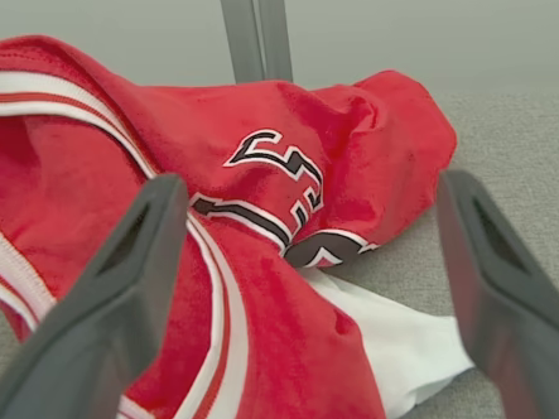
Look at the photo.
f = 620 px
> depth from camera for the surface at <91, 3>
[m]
0.749 metres
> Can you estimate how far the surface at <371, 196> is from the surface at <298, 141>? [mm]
41 millimetres
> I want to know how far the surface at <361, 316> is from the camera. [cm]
24.7 centimetres
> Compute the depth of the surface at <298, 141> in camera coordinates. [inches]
11.1 inches
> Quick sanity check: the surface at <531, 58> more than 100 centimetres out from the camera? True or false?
False
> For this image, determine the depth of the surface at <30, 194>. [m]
0.228 metres
